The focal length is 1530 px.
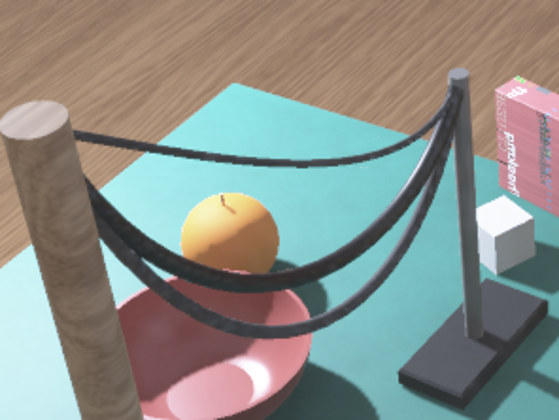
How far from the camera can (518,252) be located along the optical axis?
1126mm

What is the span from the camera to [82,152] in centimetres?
293.5

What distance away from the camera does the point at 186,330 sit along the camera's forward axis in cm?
109.4

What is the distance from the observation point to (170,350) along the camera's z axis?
1.088 m

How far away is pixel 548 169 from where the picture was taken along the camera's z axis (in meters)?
1.152

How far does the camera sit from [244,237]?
3.639 feet

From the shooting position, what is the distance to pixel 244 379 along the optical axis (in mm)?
1065
